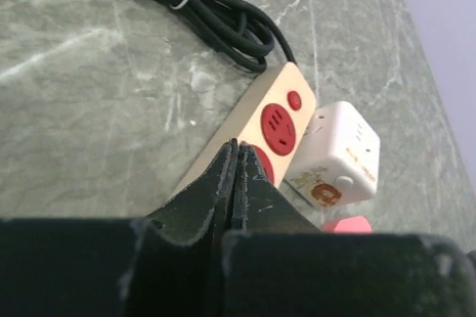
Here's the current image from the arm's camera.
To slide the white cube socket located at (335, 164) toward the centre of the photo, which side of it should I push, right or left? Right
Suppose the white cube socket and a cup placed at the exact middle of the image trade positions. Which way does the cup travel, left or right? Right
